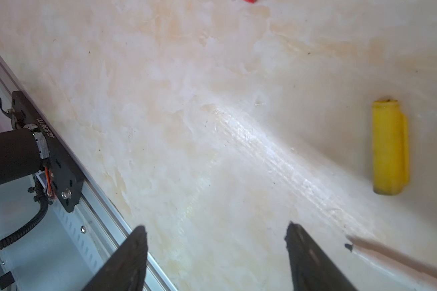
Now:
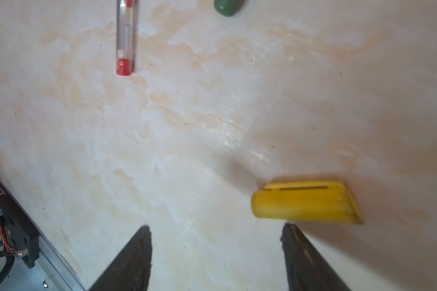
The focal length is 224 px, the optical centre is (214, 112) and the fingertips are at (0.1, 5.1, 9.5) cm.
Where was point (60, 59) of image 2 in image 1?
out of view
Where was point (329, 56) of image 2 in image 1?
out of view
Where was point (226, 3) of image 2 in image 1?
out of view
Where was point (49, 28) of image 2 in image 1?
out of view
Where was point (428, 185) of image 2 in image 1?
out of view
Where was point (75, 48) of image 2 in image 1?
out of view
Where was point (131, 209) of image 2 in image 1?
[214, 145]
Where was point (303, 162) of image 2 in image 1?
out of view
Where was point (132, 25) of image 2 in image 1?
out of view
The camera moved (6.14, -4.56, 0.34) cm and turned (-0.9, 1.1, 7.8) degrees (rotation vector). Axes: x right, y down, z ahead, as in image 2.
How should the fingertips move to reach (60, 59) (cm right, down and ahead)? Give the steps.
In image 1: out of view, so can't triangulate
Depth by eye ≈ 16.8 cm
Right of the camera ≈ -11.6 cm
Down from the camera ≈ -3.7 cm
From the fingertips = (right, down, depth) - fingertips = (-11.6, -3.7, 16.8) - (0.1, 5.1, 9.5) = (-11.7, -8.8, 7.3) cm
Is that point where the fingertips would close? no
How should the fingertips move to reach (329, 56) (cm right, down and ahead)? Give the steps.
In image 1: out of view, so can't triangulate
Depth by eye ≈ 8.2 cm
Right of the camera ≈ 4.2 cm
Down from the camera ≈ -1.9 cm
From the fingertips = (right, down, depth) - fingertips = (4.2, -1.9, 8.2) - (0.1, 5.1, 9.5) = (4.1, -7.0, -1.3) cm
Is that point where the fingertips would close? no
